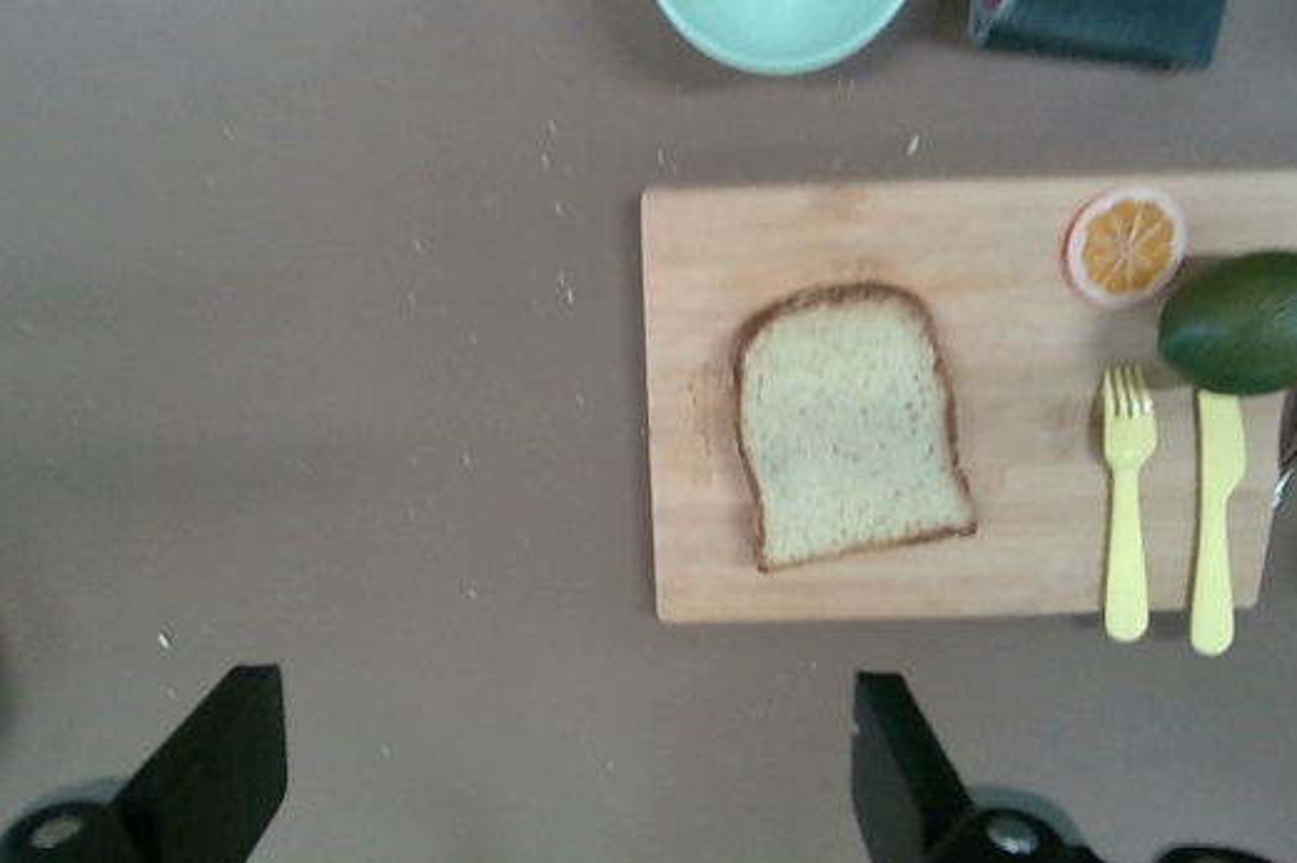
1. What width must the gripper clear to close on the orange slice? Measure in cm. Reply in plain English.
I'd estimate 6.0 centimeters.
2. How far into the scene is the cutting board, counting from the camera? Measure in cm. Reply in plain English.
Its depth is about 46.4 centimeters.
